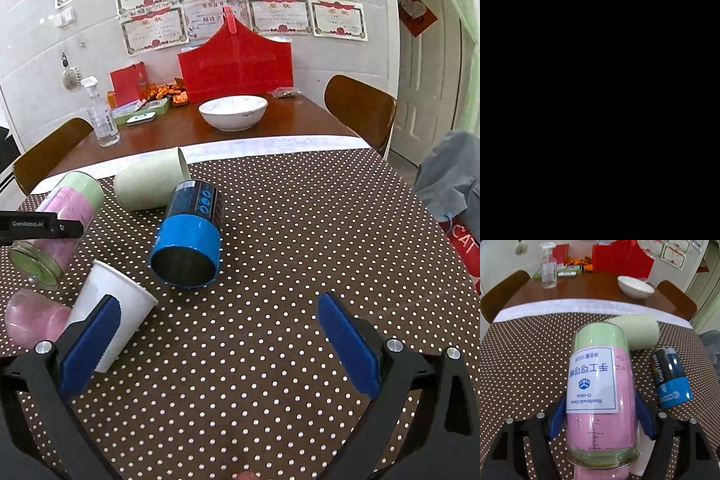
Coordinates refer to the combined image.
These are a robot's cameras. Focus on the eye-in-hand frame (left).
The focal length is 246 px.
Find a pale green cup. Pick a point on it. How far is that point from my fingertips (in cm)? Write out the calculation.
Where the fingertips would meet: pixel (220, 294), depth ≈ 12.9 cm
Pale green cup: pixel (150, 184), depth ≈ 31.9 cm
Ahead = object depth - fingertip depth = 31.9 - 12.9 = 19.0 cm
Right of the fingertips ≈ -9.3 cm
Down from the fingertips ≈ -9.4 cm
Distance = sqrt(ahead^2 + right^2 + down^2) = sqrt(19.0^2 + (-9.3)^2 + (-9.4)^2) = 23.1 cm
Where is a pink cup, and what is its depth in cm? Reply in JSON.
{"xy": [35, 319], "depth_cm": 17.6}
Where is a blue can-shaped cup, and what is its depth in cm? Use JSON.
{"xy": [187, 243], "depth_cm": 21.4}
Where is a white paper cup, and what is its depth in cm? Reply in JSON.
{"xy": [128, 300], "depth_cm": 18.9}
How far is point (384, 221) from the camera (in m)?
0.27
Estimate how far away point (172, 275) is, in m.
0.25
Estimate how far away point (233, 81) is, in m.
0.78
